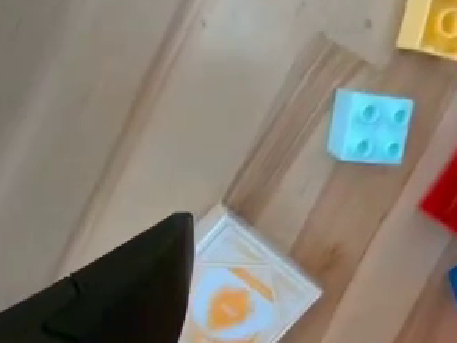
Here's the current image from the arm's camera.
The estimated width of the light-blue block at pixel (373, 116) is 3.6cm.
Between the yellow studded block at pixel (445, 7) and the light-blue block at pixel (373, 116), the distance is 6.1cm.
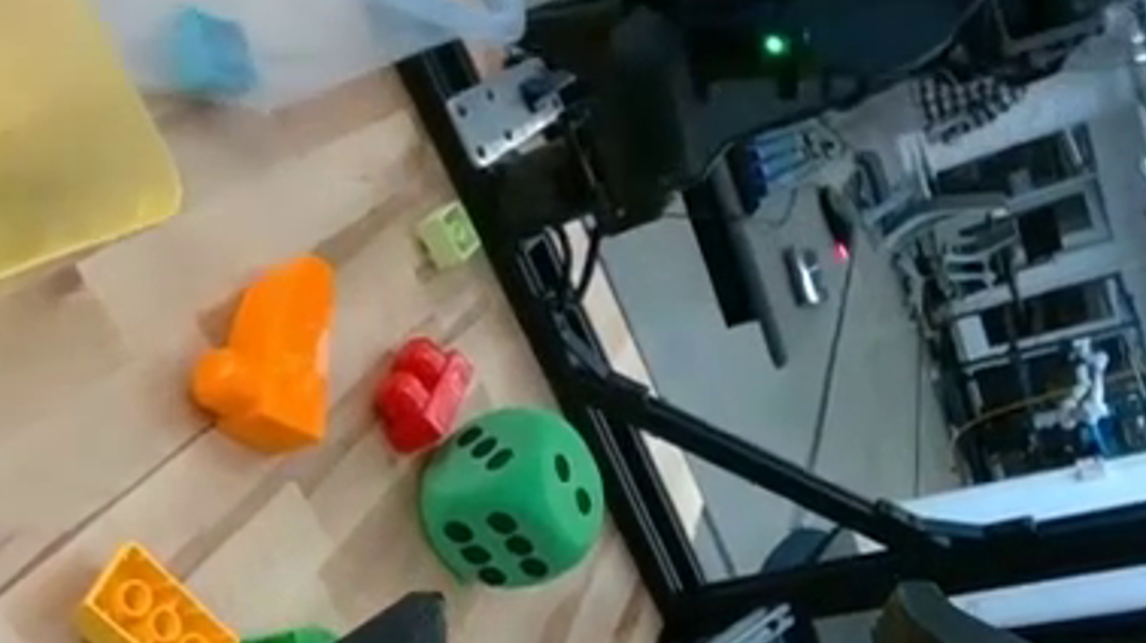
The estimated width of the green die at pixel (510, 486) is 10.3cm.
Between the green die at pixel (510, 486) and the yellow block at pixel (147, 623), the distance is 21.0cm.
